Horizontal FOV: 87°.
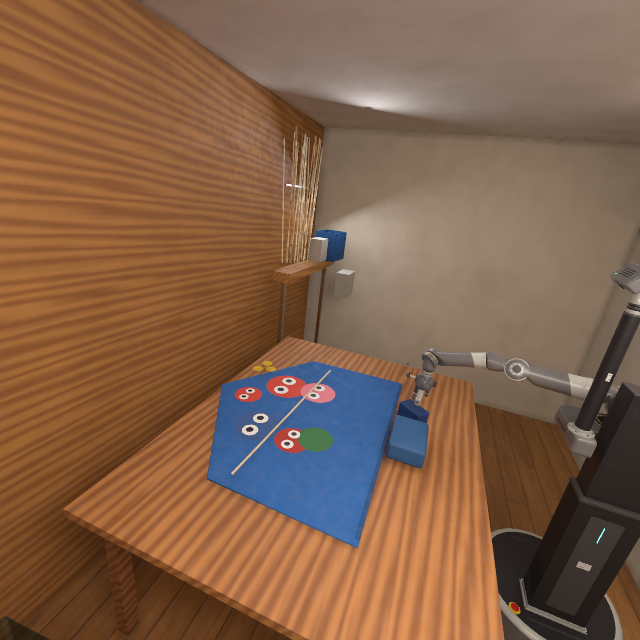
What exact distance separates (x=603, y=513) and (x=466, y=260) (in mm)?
2399

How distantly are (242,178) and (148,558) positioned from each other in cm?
208.7

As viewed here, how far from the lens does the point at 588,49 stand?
1319 mm

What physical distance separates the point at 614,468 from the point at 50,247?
223.9 centimetres

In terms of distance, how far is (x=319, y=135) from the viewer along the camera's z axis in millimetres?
3293

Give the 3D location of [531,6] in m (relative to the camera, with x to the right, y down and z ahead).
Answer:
(0.687, -1.018, 1.095)

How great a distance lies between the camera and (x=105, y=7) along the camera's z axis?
124.6 centimetres

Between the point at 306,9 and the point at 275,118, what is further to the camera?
the point at 275,118

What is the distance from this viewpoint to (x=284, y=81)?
6.957 ft

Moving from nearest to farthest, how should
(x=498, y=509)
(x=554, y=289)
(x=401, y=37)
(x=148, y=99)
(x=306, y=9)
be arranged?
(x=306, y=9) → (x=401, y=37) → (x=148, y=99) → (x=498, y=509) → (x=554, y=289)

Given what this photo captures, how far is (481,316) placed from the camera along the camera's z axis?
11.047ft

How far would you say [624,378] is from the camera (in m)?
2.50

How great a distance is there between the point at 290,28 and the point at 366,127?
191.1cm

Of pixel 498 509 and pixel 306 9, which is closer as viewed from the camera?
pixel 306 9

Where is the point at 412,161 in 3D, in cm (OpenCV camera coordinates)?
(87.3, -149.6, 318.3)

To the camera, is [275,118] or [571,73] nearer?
[571,73]

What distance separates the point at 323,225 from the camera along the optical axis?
365.7 centimetres

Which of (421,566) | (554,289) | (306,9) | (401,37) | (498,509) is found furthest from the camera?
(554,289)

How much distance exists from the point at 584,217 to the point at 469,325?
130.5 centimetres

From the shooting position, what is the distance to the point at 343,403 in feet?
6.68

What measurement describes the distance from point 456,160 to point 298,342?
2.18 meters

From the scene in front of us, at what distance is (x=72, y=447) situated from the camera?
1.51m

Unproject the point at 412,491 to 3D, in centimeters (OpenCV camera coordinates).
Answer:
(40.4, 74.9, 147.4)
